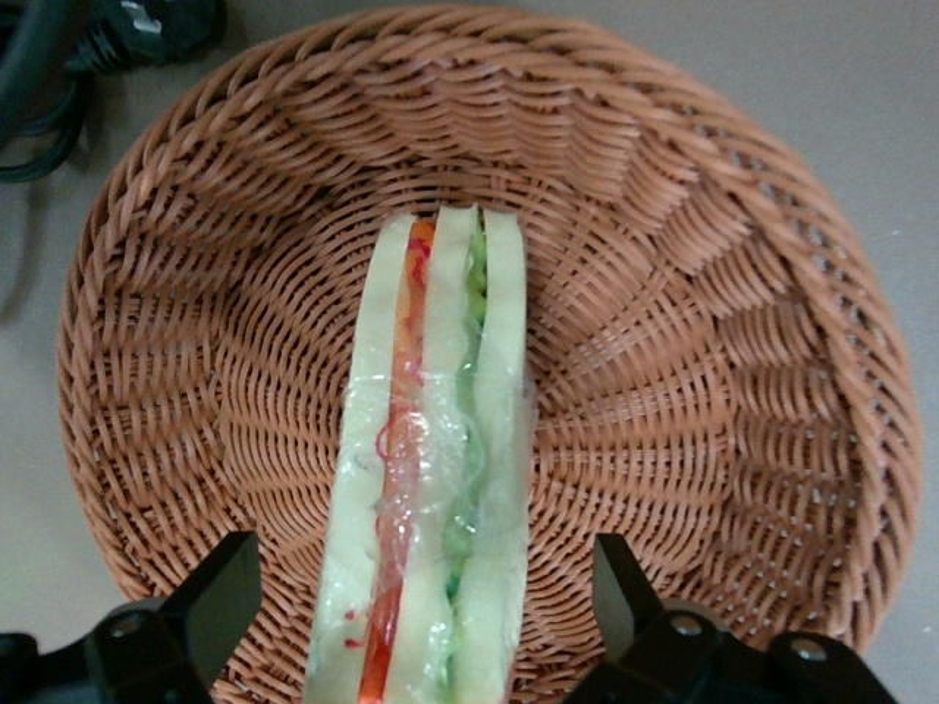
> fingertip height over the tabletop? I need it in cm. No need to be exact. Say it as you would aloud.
eight centimetres
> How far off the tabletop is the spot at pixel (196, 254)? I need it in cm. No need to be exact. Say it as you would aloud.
three centimetres
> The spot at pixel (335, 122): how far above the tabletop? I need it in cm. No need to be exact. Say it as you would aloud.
four centimetres
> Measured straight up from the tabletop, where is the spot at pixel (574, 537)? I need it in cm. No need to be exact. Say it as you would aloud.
two centimetres
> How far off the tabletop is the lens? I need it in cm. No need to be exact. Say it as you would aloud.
twenty-two centimetres
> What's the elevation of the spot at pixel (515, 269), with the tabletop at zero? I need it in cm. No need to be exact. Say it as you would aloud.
five centimetres
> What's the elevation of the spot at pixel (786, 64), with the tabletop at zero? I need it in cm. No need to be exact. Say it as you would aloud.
zero centimetres
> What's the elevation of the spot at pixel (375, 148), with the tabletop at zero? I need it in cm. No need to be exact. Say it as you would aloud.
two centimetres
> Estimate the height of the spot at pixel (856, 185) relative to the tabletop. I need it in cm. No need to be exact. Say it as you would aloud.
zero centimetres
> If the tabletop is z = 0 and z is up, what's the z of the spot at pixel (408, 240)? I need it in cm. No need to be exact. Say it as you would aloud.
five centimetres
